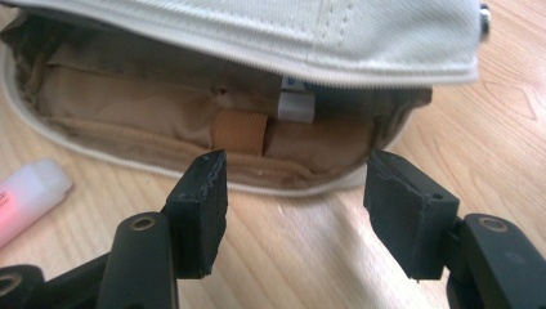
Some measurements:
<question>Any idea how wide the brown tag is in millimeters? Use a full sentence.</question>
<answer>Width-wise, the brown tag comes in at 25 millimeters.</answer>
